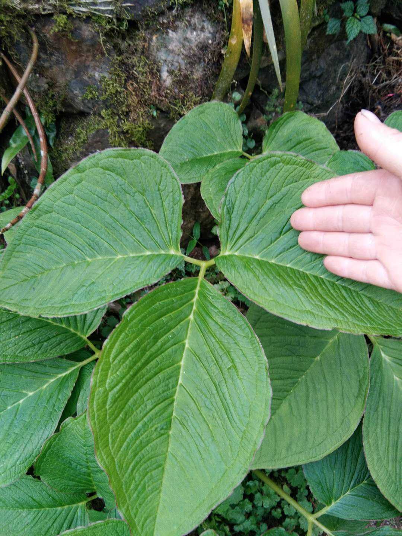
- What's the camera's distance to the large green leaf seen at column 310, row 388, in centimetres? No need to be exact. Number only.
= 48
